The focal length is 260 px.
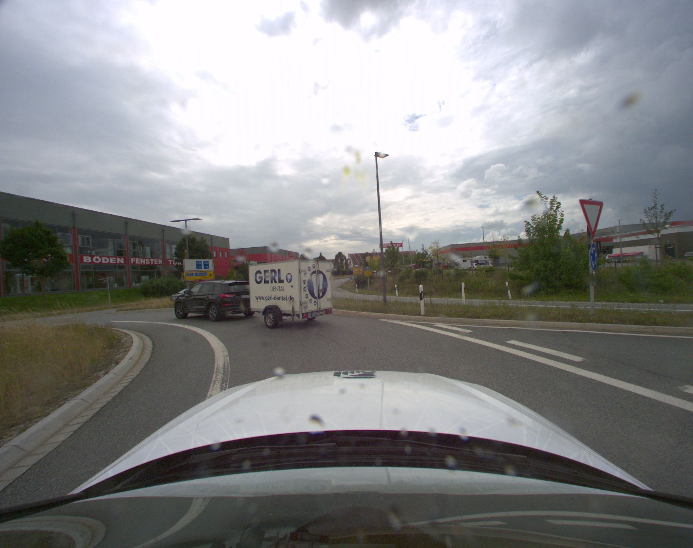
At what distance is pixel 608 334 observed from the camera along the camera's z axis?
18.0ft

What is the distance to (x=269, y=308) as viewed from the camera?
8539 millimetres

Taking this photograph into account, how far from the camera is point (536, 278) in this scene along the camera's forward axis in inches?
674

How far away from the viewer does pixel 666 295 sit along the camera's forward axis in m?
12.7

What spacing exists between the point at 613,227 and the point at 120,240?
11338 centimetres

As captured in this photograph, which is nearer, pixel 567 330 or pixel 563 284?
pixel 567 330

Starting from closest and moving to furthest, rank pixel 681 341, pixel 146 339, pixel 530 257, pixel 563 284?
pixel 681 341
pixel 146 339
pixel 563 284
pixel 530 257

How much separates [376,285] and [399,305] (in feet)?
90.6

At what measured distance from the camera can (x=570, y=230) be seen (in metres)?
17.4

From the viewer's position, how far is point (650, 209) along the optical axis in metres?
21.6

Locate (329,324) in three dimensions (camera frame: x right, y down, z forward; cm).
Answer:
(-67, 162, 813)

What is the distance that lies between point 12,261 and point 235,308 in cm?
3613

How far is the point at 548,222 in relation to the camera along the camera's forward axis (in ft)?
62.3

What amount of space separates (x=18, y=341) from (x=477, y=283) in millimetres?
23335

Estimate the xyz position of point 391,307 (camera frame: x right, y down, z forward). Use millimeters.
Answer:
(1620, 1386, 10396)

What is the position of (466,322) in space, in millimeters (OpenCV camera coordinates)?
(3334, 1415, 7482)

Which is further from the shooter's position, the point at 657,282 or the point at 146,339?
the point at 657,282

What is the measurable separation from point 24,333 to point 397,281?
28688mm

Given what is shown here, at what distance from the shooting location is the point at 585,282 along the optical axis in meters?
15.6

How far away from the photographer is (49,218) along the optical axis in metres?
30.7

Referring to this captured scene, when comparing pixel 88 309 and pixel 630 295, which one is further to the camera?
pixel 88 309

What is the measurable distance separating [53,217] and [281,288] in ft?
135

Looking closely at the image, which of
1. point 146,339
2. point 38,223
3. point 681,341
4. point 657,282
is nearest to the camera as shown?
point 681,341
